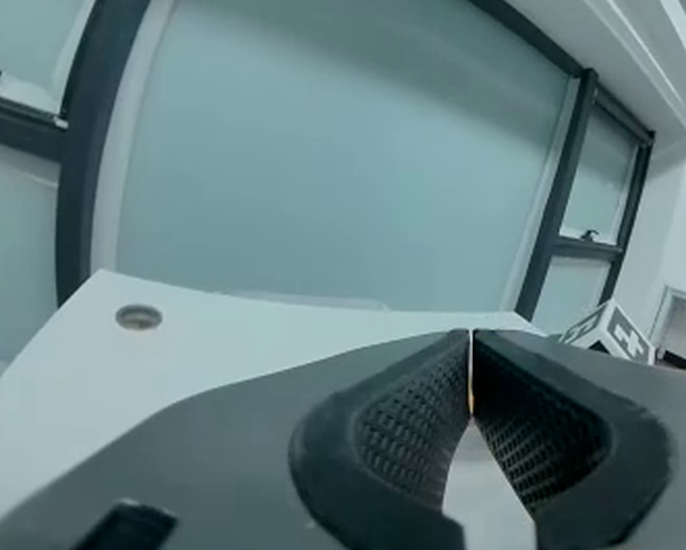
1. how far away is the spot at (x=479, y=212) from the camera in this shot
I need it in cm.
Roughly 120.9cm from the viewpoint.
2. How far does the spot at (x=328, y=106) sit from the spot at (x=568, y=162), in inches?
Best guess: 44.5in.
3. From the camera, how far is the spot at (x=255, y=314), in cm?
It's about 58.7cm away.
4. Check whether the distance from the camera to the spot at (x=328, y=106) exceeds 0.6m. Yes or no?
Yes
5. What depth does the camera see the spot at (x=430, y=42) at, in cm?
About 85.6cm.
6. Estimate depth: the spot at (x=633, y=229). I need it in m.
It's about 1.507m away.
